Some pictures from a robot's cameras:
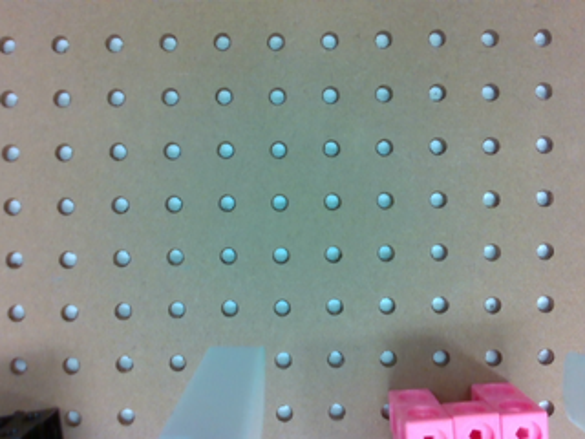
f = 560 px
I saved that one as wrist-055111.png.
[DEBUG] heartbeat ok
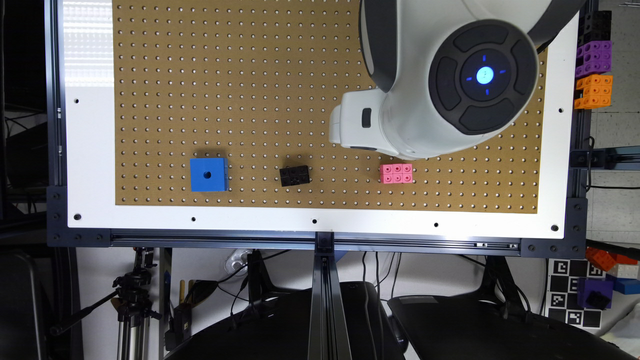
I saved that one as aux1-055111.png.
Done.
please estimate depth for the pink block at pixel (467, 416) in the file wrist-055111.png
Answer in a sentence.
The pink block at pixel (467, 416) in the file wrist-055111.png is at a depth of 23.3 cm.
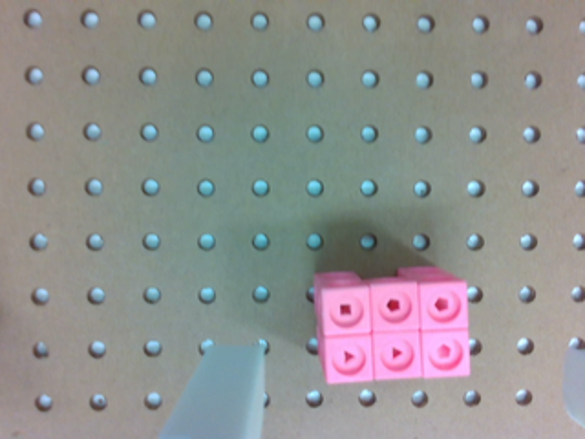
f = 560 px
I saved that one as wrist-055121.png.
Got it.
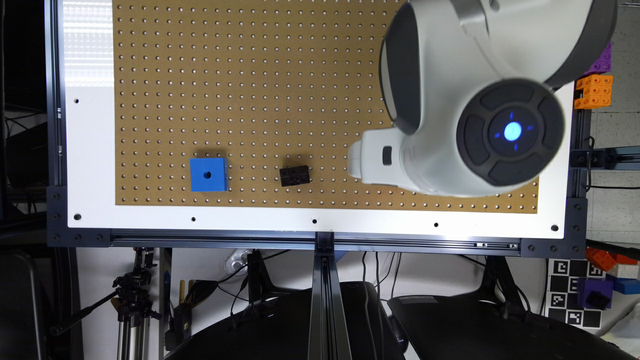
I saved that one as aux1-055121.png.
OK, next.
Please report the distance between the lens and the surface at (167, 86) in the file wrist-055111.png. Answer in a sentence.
The surface at (167, 86) in the file wrist-055111.png is at a depth of 26.8 cm.
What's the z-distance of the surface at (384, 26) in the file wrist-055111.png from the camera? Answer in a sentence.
The surface at (384, 26) in the file wrist-055111.png is at a depth of 26.8 cm.
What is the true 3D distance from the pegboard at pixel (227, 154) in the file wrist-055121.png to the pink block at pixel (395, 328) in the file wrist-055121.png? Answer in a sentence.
Going straight from the pegboard at pixel (227, 154) in the file wrist-055121.png to the pink block at pixel (395, 328) in the file wrist-055121.png covers 10.8 cm.
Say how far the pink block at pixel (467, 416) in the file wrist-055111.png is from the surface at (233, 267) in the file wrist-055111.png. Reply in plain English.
Straight-line distance, the pink block at pixel (467, 416) in the file wrist-055111.png to the surface at (233, 267) in the file wrist-055111.png: 12.2 cm.
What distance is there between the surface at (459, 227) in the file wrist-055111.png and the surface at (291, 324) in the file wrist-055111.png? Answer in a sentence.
The direct distance between the surface at (459, 227) in the file wrist-055111.png and the surface at (291, 324) in the file wrist-055111.png works out to 9.3 cm.
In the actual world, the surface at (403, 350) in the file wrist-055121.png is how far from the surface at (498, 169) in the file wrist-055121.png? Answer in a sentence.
The real-world distance between the surface at (403, 350) in the file wrist-055121.png and the surface at (498, 169) in the file wrist-055121.png is approximately 9.9 cm.
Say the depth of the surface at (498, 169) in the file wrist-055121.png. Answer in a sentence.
Seen from the camera, the surface at (498, 169) in the file wrist-055121.png lies at a depth of 26.5 cm.
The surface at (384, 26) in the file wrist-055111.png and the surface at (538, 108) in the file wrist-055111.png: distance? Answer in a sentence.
The surface at (384, 26) in the file wrist-055111.png and the surface at (538, 108) in the file wrist-055111.png are 8.3 cm apart.
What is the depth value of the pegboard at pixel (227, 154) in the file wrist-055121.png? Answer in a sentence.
The pegboard at pixel (227, 154) in the file wrist-055121.png lies at roughly 25.9 cm from the camera.
